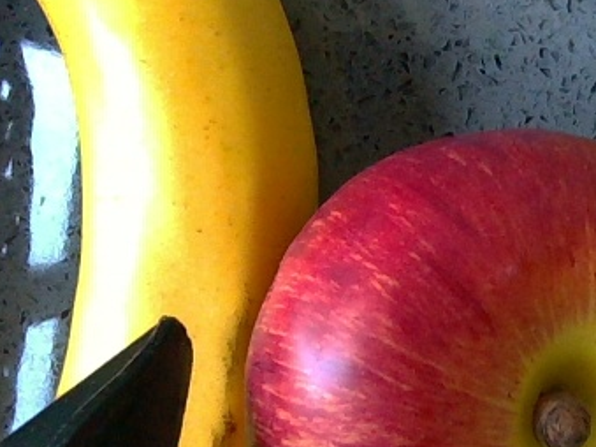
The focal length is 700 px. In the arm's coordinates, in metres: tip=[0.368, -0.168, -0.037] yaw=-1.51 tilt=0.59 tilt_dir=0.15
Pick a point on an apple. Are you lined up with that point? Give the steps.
Apple: pixel (424, 294)
Going straight down, the gripper lands at: (466, 343)
Gap right in the image ≈ -0.006 m
Gap up in the image ≈ 0.008 m
Image right, in the arm's axes = (cos(yaw), sin(yaw)) = (cos(-1.51), sin(-1.51)) = (0.061, -0.998)
Image up, in the arm's axes = (-sin(yaw), cos(yaw)) = (0.998, 0.061)
Move = gap right × image right + gap up × image up = -0.006 × (0.061, -0.998) + 0.008 × (0.998, 0.061) = (0.008, 0.006) m
Target = tip + move = (0.368, -0.168) + (0.008, 0.006) = (0.376, -0.162) m
Distance to move = √(0.008² + 0.006²) = 0.010 m
Lined up (within 0.02 m)? 0.010 < 0.02, so yes
